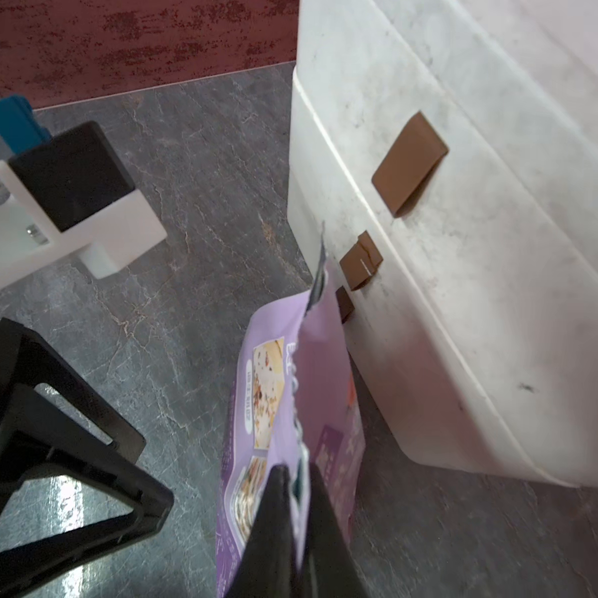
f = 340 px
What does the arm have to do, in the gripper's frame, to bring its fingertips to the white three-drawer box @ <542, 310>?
Right 0.080 metres, up 0.035 metres and forward 0.033 metres

